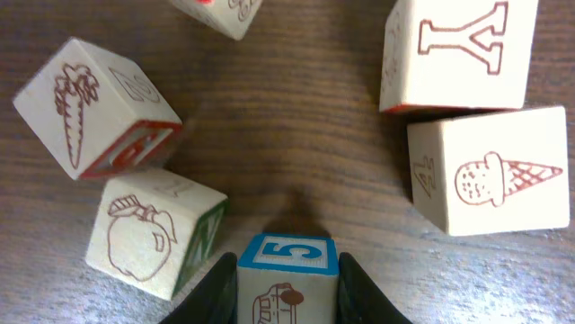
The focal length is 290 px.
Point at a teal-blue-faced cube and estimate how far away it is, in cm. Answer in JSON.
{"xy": [288, 269], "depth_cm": 8.2}
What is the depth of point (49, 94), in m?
0.09
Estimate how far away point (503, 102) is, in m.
0.07
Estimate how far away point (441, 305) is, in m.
0.11
